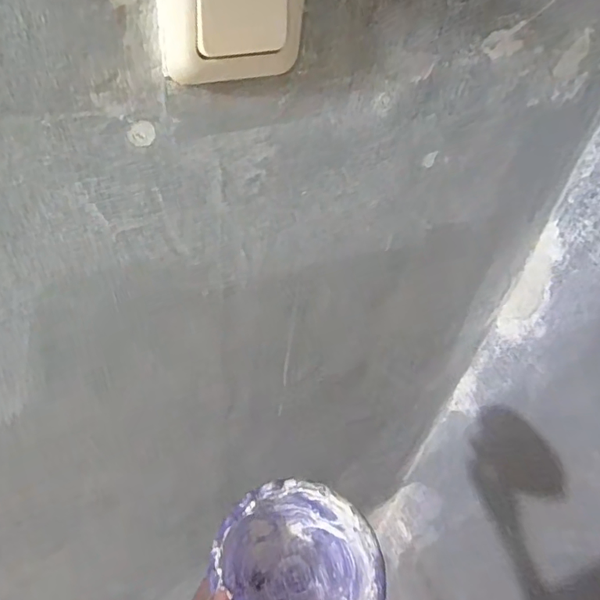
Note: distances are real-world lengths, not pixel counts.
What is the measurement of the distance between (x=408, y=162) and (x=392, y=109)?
5.9 centimetres

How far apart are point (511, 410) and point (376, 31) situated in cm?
60.5

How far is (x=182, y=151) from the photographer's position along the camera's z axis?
11.61 inches

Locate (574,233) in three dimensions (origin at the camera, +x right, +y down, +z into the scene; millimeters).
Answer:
(304, -75, 594)

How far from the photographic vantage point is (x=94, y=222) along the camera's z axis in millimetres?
293

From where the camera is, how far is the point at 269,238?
37.9cm

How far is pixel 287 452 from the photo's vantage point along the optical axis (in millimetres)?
664

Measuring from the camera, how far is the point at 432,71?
0.361 m

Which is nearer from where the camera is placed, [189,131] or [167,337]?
[189,131]

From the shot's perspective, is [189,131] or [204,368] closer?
[189,131]

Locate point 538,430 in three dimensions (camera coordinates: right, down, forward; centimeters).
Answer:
(32.6, 18.0, 72.6)

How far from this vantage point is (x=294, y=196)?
36.4 centimetres

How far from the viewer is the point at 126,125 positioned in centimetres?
26.6

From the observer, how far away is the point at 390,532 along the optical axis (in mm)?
1193

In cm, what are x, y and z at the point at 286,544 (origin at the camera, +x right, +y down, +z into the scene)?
(-1.4, 21.3, 43.1)

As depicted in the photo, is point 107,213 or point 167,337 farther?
point 167,337

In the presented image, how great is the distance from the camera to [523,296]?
2.224 ft

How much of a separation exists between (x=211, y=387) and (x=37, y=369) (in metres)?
0.166

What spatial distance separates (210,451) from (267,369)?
0.135 m

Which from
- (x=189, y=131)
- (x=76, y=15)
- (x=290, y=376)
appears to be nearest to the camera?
(x=76, y=15)

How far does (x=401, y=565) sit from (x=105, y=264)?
1.132m

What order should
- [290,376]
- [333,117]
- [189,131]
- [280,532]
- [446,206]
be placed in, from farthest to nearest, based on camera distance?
[290,376]
[446,206]
[280,532]
[333,117]
[189,131]

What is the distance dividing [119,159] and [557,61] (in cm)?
37.1
